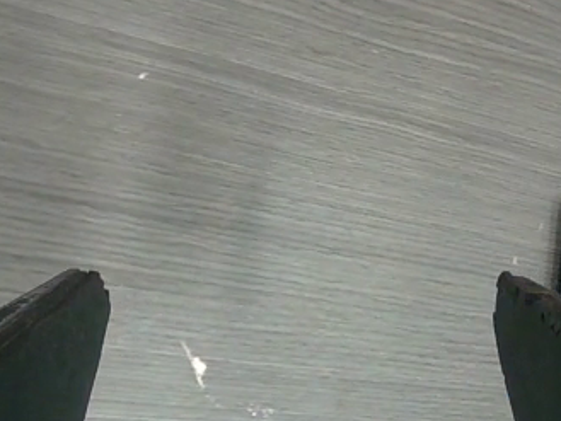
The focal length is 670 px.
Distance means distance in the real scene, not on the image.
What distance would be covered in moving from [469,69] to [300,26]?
3.44 inches

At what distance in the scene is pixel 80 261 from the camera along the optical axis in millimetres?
276

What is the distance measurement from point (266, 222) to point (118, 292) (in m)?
0.069

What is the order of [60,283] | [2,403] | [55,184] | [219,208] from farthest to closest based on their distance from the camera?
[219,208], [55,184], [60,283], [2,403]

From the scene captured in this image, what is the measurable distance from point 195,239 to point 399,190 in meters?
0.099

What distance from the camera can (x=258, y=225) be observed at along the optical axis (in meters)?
0.296

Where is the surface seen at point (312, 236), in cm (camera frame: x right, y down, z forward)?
(1.5, 1.2, 30.4)

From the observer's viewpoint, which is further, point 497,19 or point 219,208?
point 497,19

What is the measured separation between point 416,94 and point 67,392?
23.0cm

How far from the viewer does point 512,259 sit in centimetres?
33.7

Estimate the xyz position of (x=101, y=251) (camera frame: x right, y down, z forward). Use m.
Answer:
(-0.073, 0.017, 0.278)

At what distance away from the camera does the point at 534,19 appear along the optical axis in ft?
1.071

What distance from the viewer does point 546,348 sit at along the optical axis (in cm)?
11.5

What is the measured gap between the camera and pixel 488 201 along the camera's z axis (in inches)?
12.96

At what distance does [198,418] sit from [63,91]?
0.150 m

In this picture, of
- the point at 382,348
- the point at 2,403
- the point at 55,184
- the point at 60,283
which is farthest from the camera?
the point at 382,348

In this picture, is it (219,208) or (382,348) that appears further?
(382,348)

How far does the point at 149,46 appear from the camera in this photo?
0.275m

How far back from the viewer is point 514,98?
0.327 m

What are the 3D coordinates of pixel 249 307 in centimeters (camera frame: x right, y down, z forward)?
(-1.3, 4.3, 29.9)

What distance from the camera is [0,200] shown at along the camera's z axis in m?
0.264

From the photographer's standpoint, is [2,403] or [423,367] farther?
[423,367]

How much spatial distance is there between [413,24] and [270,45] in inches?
2.77
